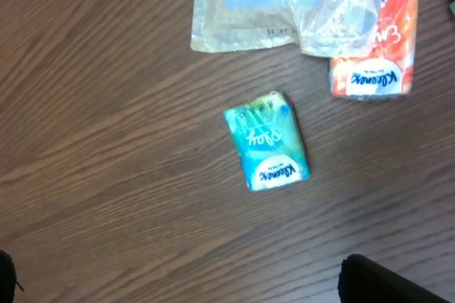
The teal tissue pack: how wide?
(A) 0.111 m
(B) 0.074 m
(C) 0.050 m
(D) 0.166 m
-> C
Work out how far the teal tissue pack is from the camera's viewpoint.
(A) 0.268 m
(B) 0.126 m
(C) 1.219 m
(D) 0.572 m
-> A
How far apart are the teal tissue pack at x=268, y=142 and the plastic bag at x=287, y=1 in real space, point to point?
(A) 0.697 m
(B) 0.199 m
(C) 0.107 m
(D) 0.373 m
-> C
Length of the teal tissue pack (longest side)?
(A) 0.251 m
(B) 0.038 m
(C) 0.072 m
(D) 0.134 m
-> C
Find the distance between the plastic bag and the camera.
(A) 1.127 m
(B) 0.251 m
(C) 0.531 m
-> B
